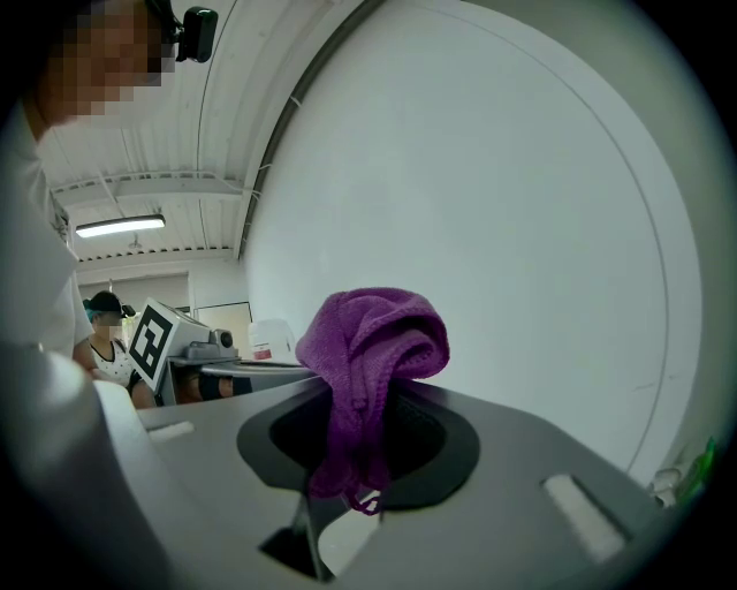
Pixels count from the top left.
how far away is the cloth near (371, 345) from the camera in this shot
About 94 mm
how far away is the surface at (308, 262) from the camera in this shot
About 859 mm
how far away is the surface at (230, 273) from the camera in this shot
About 3136 mm
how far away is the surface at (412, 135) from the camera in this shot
About 362 mm
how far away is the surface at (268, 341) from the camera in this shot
About 1117 mm
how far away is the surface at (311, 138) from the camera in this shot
About 742 mm
